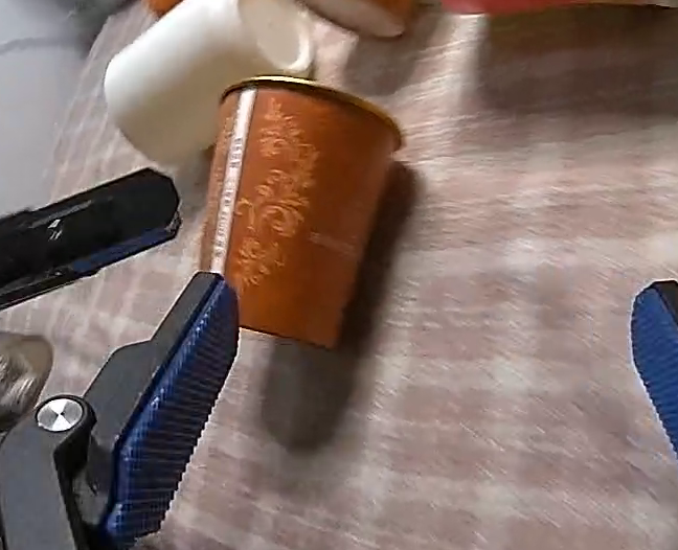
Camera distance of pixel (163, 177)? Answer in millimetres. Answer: 185 mm.
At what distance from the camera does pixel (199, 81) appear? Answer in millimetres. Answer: Somewhere near 290 mm.
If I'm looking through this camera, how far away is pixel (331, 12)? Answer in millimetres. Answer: I'd say 274 mm.
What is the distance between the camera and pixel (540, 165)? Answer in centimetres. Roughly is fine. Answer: About 21 cm.
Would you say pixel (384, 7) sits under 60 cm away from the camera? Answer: Yes
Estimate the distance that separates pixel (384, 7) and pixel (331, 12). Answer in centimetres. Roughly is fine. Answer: Looks like 3 cm.
